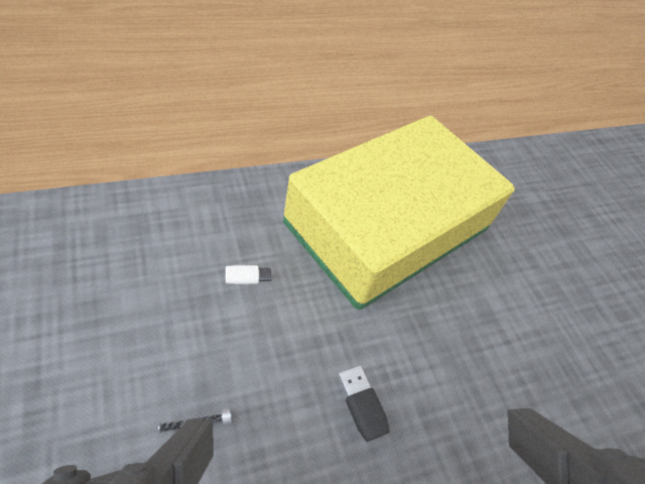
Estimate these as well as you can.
The plug near <364, 404> has a depth from the camera of 22.2 centimeters.
The plug near <364, 404> lies at a distance from the bolt near <217, 418> of about 6.7 centimeters.
The point at <430, 84> and the point at <455, 138> sit about 184.8 centimeters from each other.
The estimated depth of the bolt near <217, 418> from the camera is 21.1 centimeters.
The image puts the point at <505, 89> at a depth of 207.4 centimeters.
